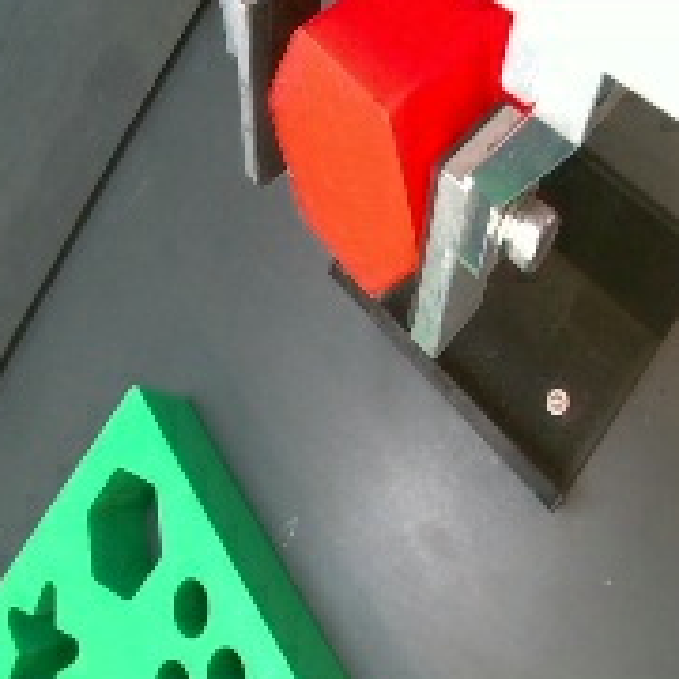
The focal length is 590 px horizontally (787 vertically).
Please verify whether the lens is less than 66 mm from the spot at pixel 484,228. Reply YES or NO.
NO
Which of these two is further from the camera: the spot at pixel 239,545, the spot at pixel 73,254?
spot at pixel 73,254
Checking: how far is the spot at pixel 133,47 from my camera right now (millimeters)? Number only.
395
